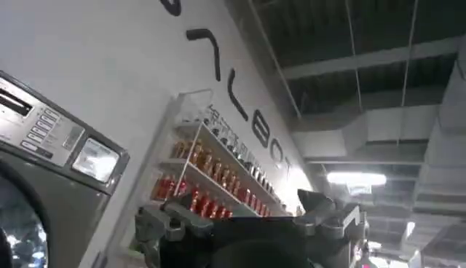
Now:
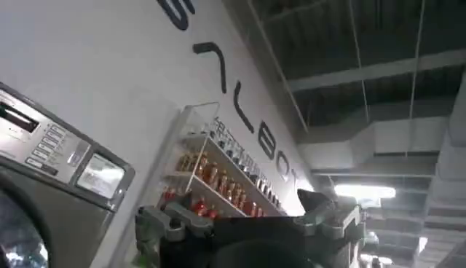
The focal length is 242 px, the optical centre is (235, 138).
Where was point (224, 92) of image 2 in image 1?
[218, 80]
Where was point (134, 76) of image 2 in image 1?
[126, 63]
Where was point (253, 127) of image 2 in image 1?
[247, 115]
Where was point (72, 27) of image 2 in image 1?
[61, 10]
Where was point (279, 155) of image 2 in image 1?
[273, 143]
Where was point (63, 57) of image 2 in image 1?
[53, 42]
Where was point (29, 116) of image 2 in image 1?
[22, 100]
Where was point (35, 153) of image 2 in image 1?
[29, 136]
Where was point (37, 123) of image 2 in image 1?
[31, 107]
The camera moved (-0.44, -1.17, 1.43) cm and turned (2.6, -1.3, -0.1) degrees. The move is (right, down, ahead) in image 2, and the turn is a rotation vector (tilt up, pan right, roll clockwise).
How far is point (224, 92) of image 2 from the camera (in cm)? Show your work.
Match in image 1: (218, 80)
Lens distortion: small
Without the rotation = (218, 80) rotated by (-2.6, 1.3, 0.1) degrees = (224, 92)
Disparity in x = 224 − 224 = 0 px, too small to triangulate
Estimated depth ≈ 284.2 cm
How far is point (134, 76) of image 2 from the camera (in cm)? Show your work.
Match in image 1: (126, 63)
Lens distortion: small
Without the rotation = (126, 63) rotated by (-2.6, 1.3, 0.1) degrees = (134, 75)
Disparity in y = 75 − 76 = -1 px, too small to triangulate
Estimated depth ≈ 179.1 cm
